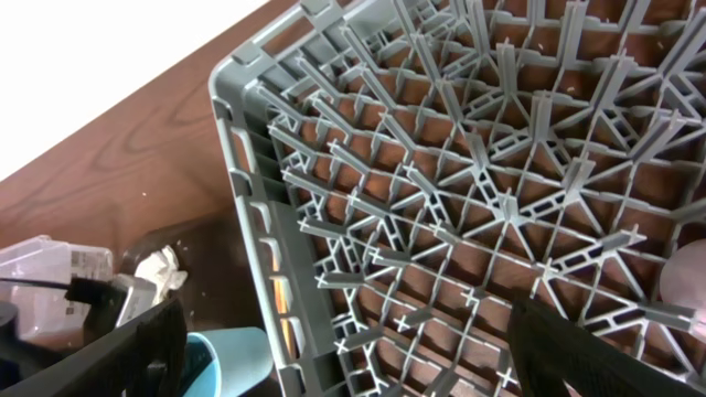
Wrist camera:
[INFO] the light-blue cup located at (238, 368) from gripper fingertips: 11.1 in
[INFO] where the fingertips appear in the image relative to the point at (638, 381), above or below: above
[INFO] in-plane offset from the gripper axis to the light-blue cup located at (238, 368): left: 4.0 in / down: 8.2 in
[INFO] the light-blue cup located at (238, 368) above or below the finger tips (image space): below
